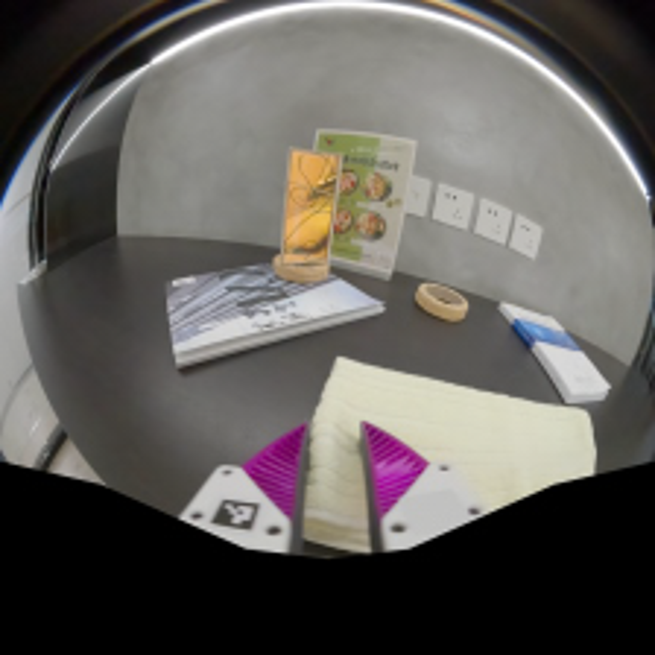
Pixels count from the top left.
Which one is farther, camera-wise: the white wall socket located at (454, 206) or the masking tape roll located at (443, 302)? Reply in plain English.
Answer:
The white wall socket.
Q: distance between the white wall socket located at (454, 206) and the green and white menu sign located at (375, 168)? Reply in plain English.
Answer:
I get 7.6 inches.
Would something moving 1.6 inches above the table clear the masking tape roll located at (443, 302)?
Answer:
Yes.
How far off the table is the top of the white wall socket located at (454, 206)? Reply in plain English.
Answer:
Its top is 9.0 inches up.
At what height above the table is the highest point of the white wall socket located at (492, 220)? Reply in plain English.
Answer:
It reaches 8.9 inches.
